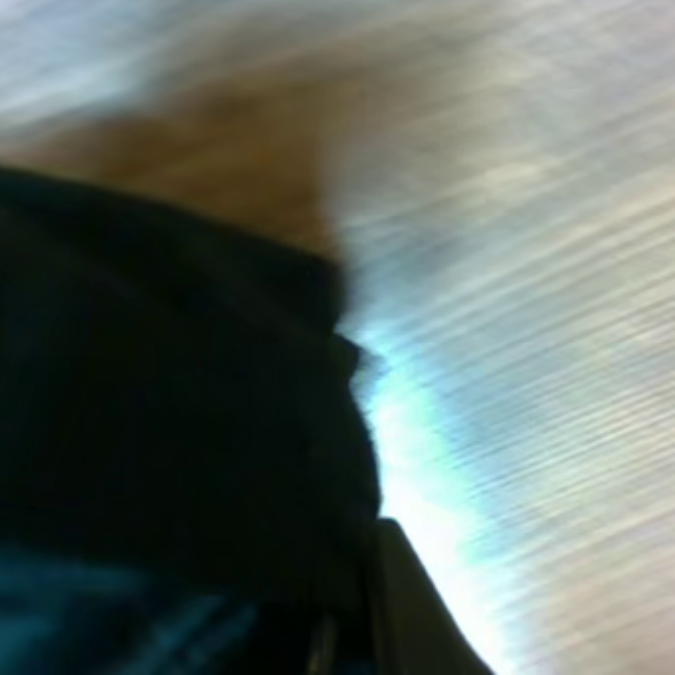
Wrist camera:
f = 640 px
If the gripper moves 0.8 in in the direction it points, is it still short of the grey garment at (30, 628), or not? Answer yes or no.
yes
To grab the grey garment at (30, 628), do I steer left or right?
left
